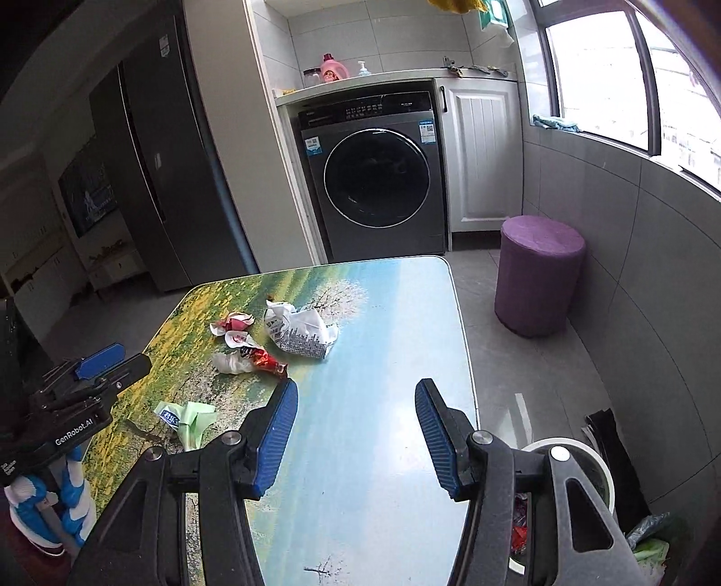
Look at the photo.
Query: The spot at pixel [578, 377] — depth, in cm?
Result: Around 67.5 cm
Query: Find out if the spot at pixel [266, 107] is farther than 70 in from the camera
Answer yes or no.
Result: No
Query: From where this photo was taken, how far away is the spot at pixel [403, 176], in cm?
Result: Around 112.7 cm
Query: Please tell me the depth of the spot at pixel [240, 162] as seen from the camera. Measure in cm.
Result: Around 107.1 cm
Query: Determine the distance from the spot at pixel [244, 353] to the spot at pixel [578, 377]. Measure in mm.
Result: Around 953 mm
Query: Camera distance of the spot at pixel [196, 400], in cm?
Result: Around 32.8 cm
